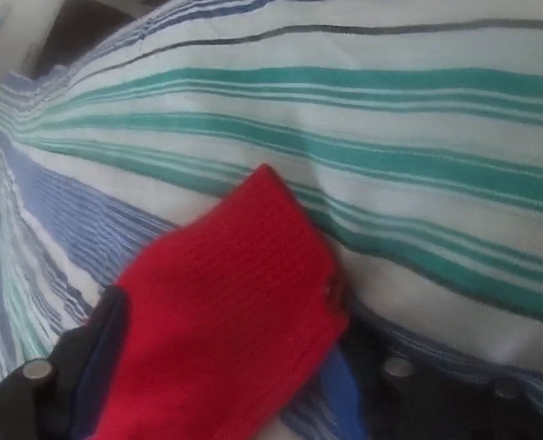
Which is closer: the surface at [352, 175], the surface at [0, 50]? Answer in a sentence. In the comparison between the surface at [352, 175] and the surface at [0, 50], the closer to the camera is the surface at [352, 175].
How far does the surface at [108, 272] lie from the point of view of this shot? Answer in a sentence. Measured from the camera, the surface at [108, 272] is 17.1 cm away.
Distance of the surface at [327, 336] from camera < 16 cm? yep
Which is the closer of the two, the surface at [241, 172] or the surface at [482, 91]? Answer in a sentence. The nearer to the camera, of the surface at [241, 172] and the surface at [482, 91], is the surface at [482, 91].
What distance is the surface at [1, 100] from the camera at? Answer in a sentence. The scene depth at the surface at [1, 100] is 111.8 cm.
